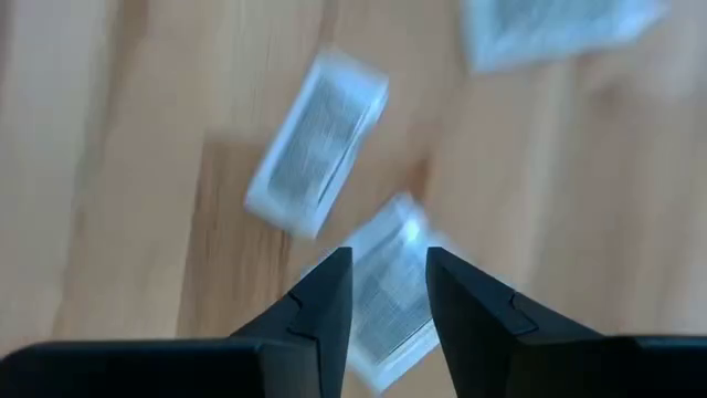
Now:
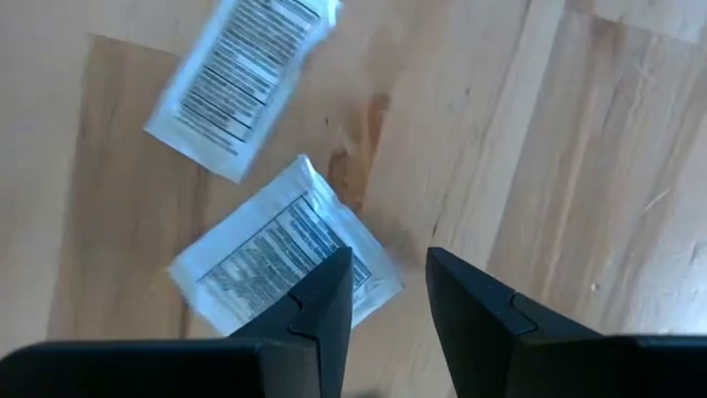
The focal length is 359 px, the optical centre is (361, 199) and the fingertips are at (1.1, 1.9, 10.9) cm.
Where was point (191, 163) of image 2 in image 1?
[277, 231]
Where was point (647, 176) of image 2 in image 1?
[664, 211]
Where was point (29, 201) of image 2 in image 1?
[160, 263]
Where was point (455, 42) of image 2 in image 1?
[482, 111]
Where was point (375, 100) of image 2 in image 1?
[419, 161]
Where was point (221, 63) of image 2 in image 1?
[300, 142]
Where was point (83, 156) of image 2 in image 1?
[198, 226]
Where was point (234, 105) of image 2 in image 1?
[310, 175]
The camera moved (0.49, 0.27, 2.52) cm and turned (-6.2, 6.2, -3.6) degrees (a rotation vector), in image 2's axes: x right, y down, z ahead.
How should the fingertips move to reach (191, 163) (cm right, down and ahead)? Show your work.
In image 1: (277, 231)
Lens distortion: small
Corrected for the turn = (277, 231) rotated by (6.2, -6.2, 3.6) degrees = (234, 186)
Parallax in x = 234 - 191 = 43 px
Pixels from centre = 234 - 361 = -127 px
Depth = (focal length * move right - pixels from centre * move ahead) / parallax = (359 * 0.49 - (-127) * 2.52) / 43 = (175.91 - (-320.04)) / 43 = 495.95 / 43 = 11.5 cm
Right of the camera = (x - centre x) * depth / focal length = (191 - 361) * 11.5 / 359 = -5.4 cm
Down from the camera = (y - centre y) * depth / focal length = (163 - 199) * 11.5 / 359 = -1.2 cm
From the fingertips = (right, down, depth) - fingertips = (-5.4, -1.2, 11.5) - (1.1, 1.9, 10.9) = (-6.5, -3.1, 0.6) cm
Would closing now pinch that exact spot? no
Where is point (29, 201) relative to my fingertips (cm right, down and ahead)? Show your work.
In image 1: (160, 263)
Lens distortion: small
Corrected for the turn = (160, 263) rotated by (6.2, -6.2, 3.6) degrees = (106, 212)
Parallax in x = 106 - 29 = 77 px
Pixels from centre = 106 - 361 = -255 px
Depth = (focal length * move right - pixels from centre * move ahead) / parallax = (359 * 0.49 - (-255) * 2.52) / 77 = (175.91 - (-642.6)) / 77 = 818.51 / 77 = 10.6 cm
Right of the camera = (x - centre x) * depth / focal length = (29 - 361) * 10.6 / 359 = -9.8 cm
Down from the camera = (y - centre y) * depth / focal length = (201 - 199) * 10.6 / 359 = 0.1 cm
From the fingertips = (right, down, depth) - fingertips = (-9.8, 0.1, 10.6) - (1.1, 1.9, 10.9) = (-10.9, -1.8, -0.3) cm
Would closing now pinch that exact spot? no
